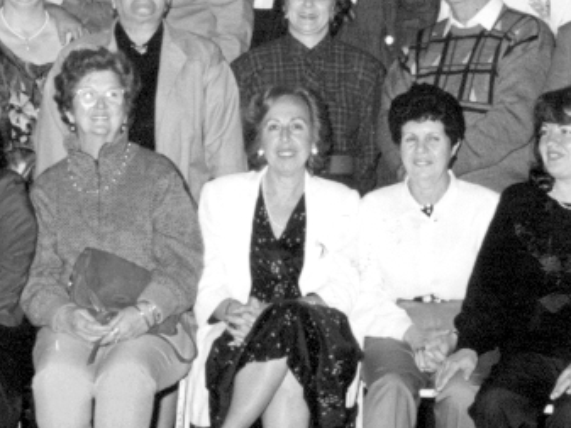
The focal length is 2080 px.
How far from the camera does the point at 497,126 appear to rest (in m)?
6.61

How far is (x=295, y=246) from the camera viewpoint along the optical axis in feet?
20.5

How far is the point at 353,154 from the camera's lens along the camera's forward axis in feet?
22.2

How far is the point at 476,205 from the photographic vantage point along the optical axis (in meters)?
6.33

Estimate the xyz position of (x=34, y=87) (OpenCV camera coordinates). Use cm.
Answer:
(-81, -41, 671)

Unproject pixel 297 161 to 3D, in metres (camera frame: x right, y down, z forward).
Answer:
(0.03, -0.16, 6.24)

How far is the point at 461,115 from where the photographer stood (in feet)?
20.6

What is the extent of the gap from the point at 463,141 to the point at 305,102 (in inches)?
25.4

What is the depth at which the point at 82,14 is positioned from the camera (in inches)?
282

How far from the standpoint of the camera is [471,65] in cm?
665

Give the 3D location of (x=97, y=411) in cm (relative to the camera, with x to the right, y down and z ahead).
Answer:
(-54, 57, 599)

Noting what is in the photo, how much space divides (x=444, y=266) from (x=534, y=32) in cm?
90

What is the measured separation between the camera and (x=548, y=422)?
19.2 feet

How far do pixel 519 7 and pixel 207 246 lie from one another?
1.61 m

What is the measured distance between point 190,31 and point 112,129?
824 mm

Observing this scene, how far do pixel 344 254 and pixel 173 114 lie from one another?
0.76 m

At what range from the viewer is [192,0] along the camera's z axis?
7051 mm

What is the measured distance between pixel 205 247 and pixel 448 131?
2.64ft

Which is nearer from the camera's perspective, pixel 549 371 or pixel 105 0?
pixel 549 371
